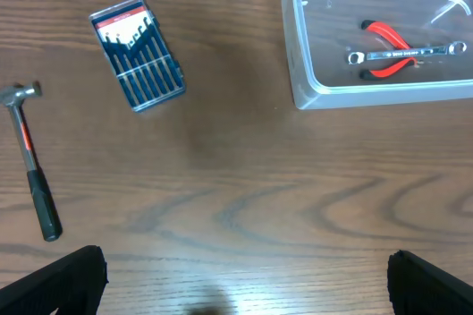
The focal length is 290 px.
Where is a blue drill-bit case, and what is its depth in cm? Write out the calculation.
Location: (145, 66)
Endpoints: (112, 66), (164, 40)
Size in pixels = √((164 - 112)² + (66 - 40)²) = 58 px
Real size ≈ 7.1 cm
Distance from the camera = focal length × real size / size in pixels = 290 × 7.1 / 58 = 35.5 cm
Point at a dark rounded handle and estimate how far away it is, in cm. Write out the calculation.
Location: (50, 223)
Endpoints: (35, 170), (54, 240)
Size in pixels = √((54 - 35)² + (240 - 170)²) = 73 px
Real size ≈ 8.2 cm
Distance from the camera = focal length × real size / size in pixels = 290 × 8.2 / 73 = 32.6 cm
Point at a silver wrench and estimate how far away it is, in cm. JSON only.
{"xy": [455, 48], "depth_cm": 41.0}
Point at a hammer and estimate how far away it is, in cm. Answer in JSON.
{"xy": [12, 95], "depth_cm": 33.4}
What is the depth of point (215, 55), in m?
0.37
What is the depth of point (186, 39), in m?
0.37
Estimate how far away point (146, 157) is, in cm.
34.7
